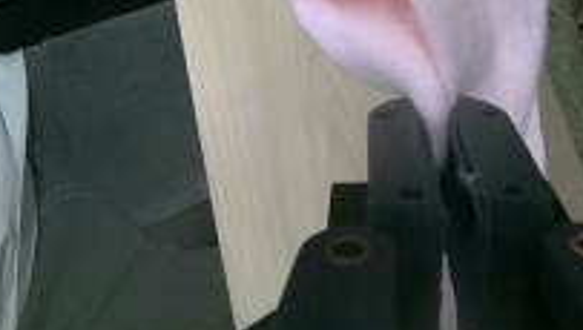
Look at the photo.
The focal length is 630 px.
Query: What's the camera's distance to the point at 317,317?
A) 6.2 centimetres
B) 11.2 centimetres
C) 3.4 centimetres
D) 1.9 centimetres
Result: A)
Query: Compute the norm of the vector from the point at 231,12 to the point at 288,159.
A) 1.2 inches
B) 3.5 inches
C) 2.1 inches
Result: B)
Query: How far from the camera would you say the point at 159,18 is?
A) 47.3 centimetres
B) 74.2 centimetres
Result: A)
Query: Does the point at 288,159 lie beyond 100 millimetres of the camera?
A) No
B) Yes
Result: B)
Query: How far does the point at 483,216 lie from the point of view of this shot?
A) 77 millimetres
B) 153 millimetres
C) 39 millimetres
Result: A)
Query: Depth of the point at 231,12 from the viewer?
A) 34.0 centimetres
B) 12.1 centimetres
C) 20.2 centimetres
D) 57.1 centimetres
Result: A)
